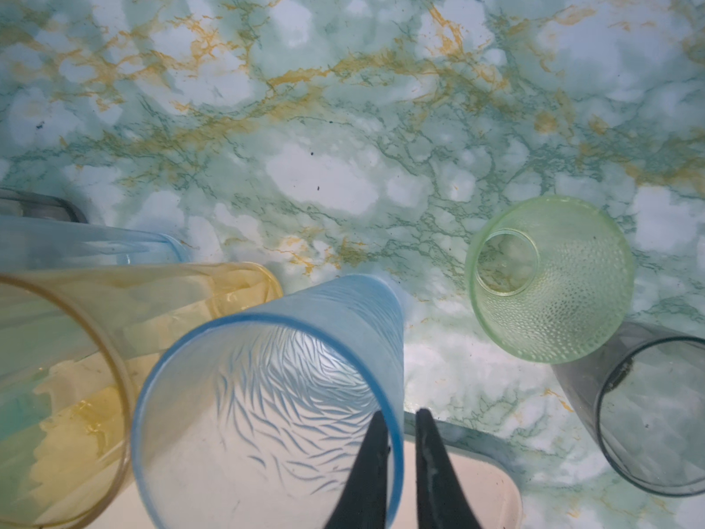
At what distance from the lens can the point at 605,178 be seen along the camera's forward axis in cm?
18.4

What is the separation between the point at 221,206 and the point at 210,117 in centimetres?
6.3

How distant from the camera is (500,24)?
0.191 meters

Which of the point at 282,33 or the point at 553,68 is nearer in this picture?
the point at 553,68

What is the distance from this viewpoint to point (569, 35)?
0.182 meters

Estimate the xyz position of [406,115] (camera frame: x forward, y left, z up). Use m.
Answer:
(0.210, -0.040, 0.101)

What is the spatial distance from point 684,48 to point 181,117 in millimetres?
363

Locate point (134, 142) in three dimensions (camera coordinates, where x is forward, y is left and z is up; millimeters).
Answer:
(257, 168, 89)

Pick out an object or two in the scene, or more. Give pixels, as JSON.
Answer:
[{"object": "blue glass", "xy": [274, 402]}, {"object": "short grey glass", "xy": [677, 417]}, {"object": "short green glass", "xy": [549, 278]}]

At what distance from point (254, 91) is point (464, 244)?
190mm

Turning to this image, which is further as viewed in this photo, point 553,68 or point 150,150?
point 150,150

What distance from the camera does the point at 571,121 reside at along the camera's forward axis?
0.611 ft

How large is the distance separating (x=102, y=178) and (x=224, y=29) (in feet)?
0.482

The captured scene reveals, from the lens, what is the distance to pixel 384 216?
219 mm

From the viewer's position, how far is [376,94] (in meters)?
0.213

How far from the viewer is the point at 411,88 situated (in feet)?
0.681

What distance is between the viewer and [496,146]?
0.651ft
